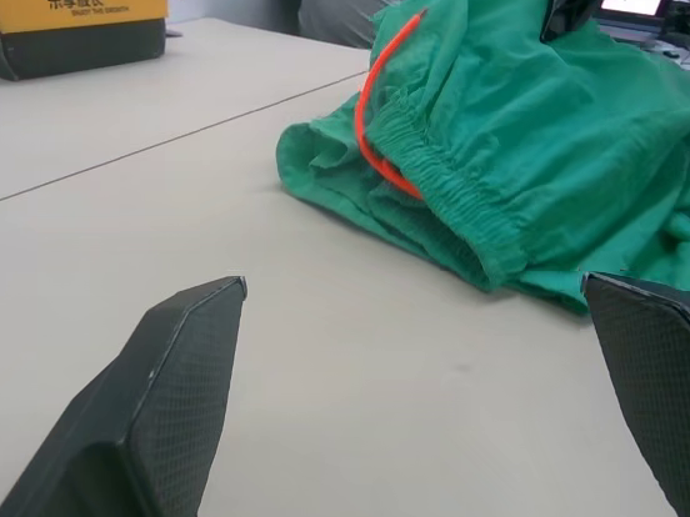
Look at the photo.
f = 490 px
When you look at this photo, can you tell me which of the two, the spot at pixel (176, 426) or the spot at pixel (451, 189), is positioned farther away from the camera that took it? the spot at pixel (451, 189)
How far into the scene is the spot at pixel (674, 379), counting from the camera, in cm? approximately 7.0 cm
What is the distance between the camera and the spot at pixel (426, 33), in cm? approximately 28.7 cm
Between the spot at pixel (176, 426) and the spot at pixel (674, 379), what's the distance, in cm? approximately 7.0 cm
